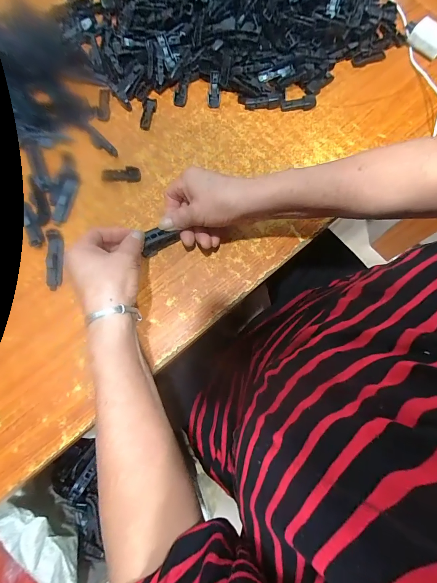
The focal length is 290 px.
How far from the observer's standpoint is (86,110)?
428 mm

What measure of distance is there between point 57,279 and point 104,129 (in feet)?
0.753

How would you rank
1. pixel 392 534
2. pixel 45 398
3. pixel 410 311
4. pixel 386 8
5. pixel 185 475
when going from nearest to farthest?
pixel 392 534 < pixel 410 311 < pixel 185 475 < pixel 45 398 < pixel 386 8

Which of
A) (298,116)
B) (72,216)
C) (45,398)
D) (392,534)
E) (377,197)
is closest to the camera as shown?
(392,534)

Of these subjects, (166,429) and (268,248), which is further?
(268,248)

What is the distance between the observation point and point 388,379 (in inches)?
6.69

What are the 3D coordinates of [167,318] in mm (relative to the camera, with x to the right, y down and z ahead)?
(-63, 33, 360)

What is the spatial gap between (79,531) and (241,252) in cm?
52.6

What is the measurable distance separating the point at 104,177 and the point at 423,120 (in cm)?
47.4

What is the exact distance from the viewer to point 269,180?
29.9 centimetres

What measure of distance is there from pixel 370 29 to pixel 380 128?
16.8cm

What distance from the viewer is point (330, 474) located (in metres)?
0.148

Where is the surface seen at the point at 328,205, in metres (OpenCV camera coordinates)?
(0.111, -0.087, 0.298)

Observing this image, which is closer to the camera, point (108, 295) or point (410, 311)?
point (410, 311)

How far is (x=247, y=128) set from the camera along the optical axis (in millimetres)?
430

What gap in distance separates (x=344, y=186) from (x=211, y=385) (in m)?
0.302

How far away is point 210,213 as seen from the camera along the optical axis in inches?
12.45

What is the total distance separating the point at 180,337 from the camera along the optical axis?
0.355 m

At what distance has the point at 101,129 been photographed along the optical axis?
0.425 metres

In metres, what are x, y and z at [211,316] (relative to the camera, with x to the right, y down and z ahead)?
(-0.008, 0.031, 0.361)

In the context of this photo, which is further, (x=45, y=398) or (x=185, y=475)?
(x=45, y=398)

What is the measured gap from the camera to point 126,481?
221 millimetres

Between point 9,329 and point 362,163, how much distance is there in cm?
43.3
